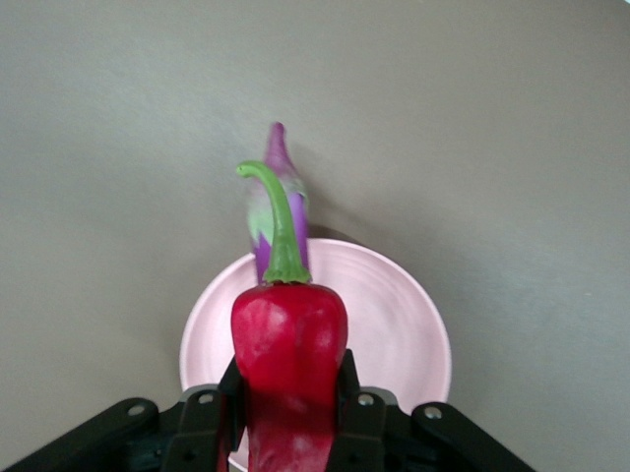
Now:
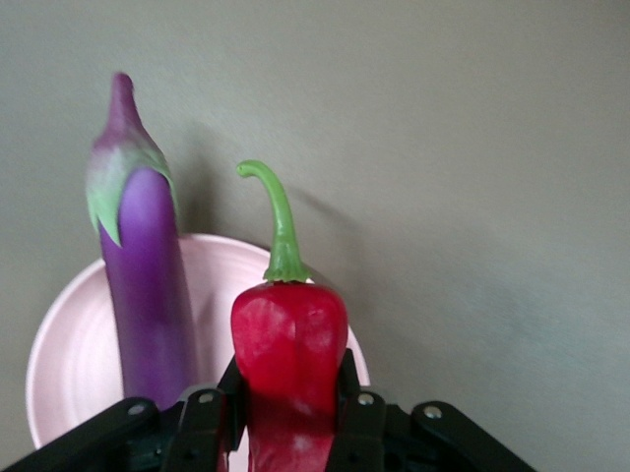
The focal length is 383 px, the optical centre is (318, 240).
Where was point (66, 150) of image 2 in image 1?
[194, 173]
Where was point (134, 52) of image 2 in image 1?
[248, 91]
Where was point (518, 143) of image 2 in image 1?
[558, 154]
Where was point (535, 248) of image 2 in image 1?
[571, 237]
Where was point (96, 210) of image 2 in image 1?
[258, 225]
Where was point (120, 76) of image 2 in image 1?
[277, 124]
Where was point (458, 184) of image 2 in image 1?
[511, 189]
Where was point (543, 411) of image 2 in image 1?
[578, 365]
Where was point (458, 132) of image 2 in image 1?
[510, 147]
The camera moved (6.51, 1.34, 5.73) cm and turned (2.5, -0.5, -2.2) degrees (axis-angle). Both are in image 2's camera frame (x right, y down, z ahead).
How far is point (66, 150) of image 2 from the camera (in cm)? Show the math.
Same point in image 1: (194, 173)
Lens distortion: small
Corrected for the turn = (194, 173) rotated by (-2.5, 0.5, 2.2) degrees = (201, 186)
Disparity in x = 201 - 66 = 135 px
Pixels from centre = 201 - 318 = -117 px
Depth = (focal length × move right - pixels from centre × move ahead) / disparity = (383 × 6.51 - (-117) × 5.73) / 135 = (2493.33 - (-670.41)) / 135 = 3163.74 / 135 = 23.4 cm
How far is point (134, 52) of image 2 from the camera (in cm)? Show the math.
Same point in image 1: (248, 91)
Lens distortion: small
Corrected for the turn = (248, 91) rotated by (-2.5, 0.5, 2.2) degrees = (258, 108)
Disparity in x = 258 - 134 = 124 px
Pixels from centre = 258 - 318 = -60 px
Depth = (focal length × move right - pixels from centre × move ahead) / disparity = (383 × 6.51 - (-60) × 5.73) / 124 = (2493.33 - (-343.8)) / 124 = 2837.13 / 124 = 22.9 cm
